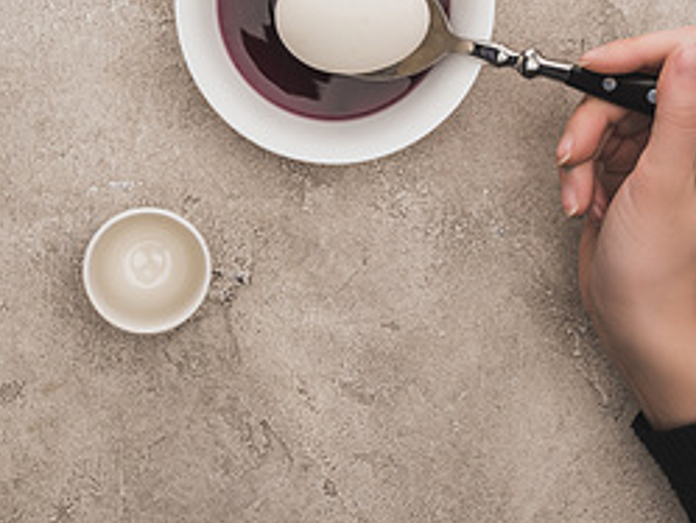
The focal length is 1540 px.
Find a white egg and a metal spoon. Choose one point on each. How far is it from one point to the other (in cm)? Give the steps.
White egg: at (350, 15), depth ~ 53.2 cm
Metal spoon: at (585, 82), depth ~ 55.4 cm
Difference across the image ~ 8.9 cm
Depth difference = 55.4 - 53.2 = 2.2 cm
Distance = sqrt(difference across the image**2 + depth difference**2) = sqrt(8.9**2 + 2.2**2) = 9.2 cm
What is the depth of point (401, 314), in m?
0.61
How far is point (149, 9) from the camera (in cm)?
60.9
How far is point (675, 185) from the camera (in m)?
0.55
